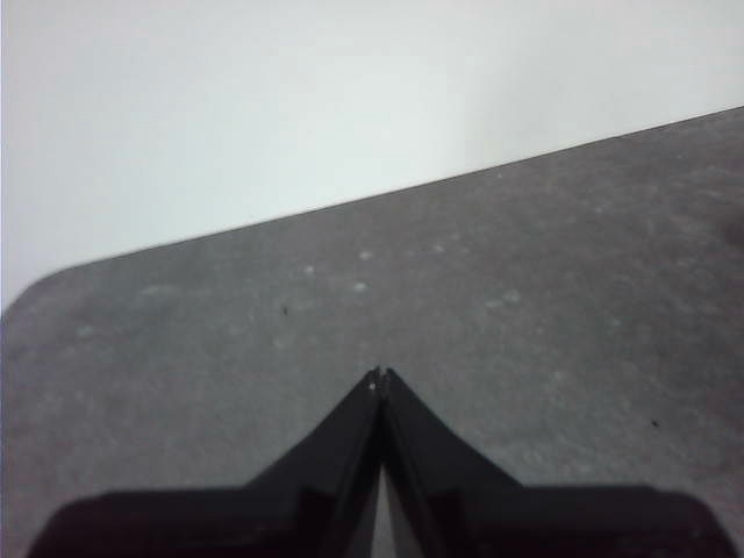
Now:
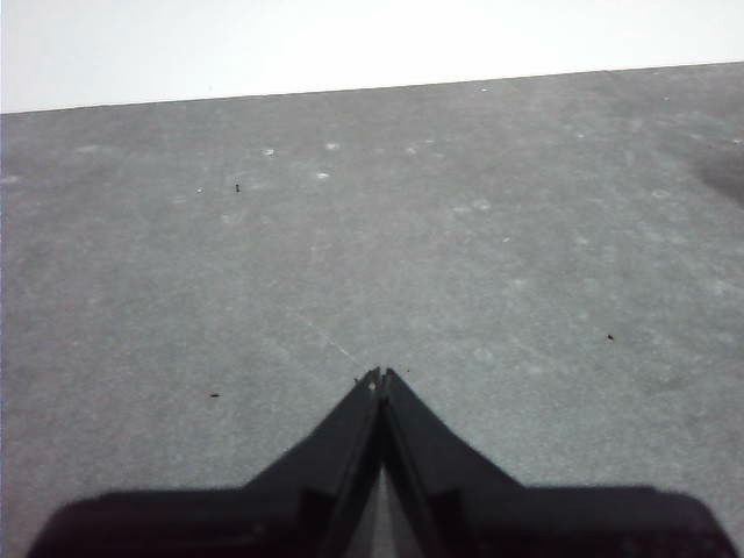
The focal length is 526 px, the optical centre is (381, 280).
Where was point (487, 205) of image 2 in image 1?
[517, 296]
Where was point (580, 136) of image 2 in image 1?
[599, 210]
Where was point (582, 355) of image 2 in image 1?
[630, 446]
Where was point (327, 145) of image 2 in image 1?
[361, 256]
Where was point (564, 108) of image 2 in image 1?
[579, 183]
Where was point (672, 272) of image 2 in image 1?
[708, 345]
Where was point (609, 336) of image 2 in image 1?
[654, 423]
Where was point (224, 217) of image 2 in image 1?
[276, 342]
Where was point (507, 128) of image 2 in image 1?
[527, 212]
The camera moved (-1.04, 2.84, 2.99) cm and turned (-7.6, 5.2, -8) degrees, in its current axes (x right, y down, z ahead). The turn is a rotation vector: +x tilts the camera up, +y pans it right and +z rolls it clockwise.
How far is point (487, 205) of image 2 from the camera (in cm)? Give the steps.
In image 1: (517, 296)
Lens distortion: small
Without the rotation = (517, 296) rotated by (7.6, -5.2, 8) degrees = (469, 242)
Shift in y = 242 - 205 = 37 px
Pixels from centre = 242 - 280 = -38 px
Depth = (focal length × move down - pixels from centre × move ahead) / shift = (526 × 2.84 - (-38) × 2.99) / 37 = (1493.84 - (-113.62)) / 37 = 1607.46 / 37 = 43.4 cm
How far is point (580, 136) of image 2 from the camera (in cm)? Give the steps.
In image 1: (599, 210)
Lens distortion: small
Without the rotation = (599, 210) rotated by (7.6, -5.2, 8) degrees = (561, 169)
Shift in y = 169 - 136 = 33 px
Pixels from centre = 169 - 280 = -111 px
Depth = (focal length × move down - pixels from centre × move ahead) / shift = (526 × 2.84 - (-111) × 2.99) / 33 = (1493.84 - (-331.89)) / 33 = 1825.73 / 33 = 55.3 cm
